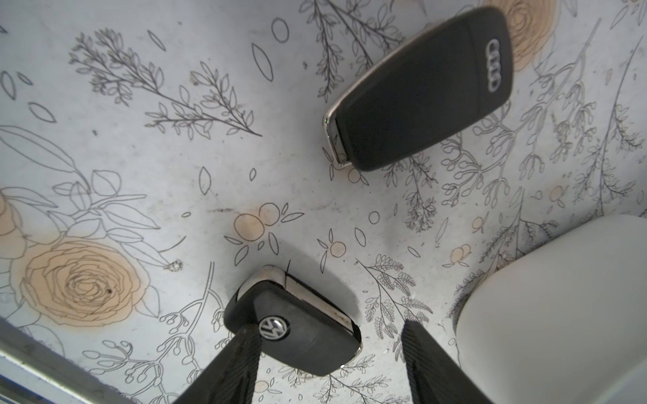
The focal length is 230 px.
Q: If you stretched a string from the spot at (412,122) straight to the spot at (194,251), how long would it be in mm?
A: approx. 98 mm
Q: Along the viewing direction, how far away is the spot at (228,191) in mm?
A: approx. 91 mm
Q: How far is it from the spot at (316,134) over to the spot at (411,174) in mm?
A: approx. 50 mm
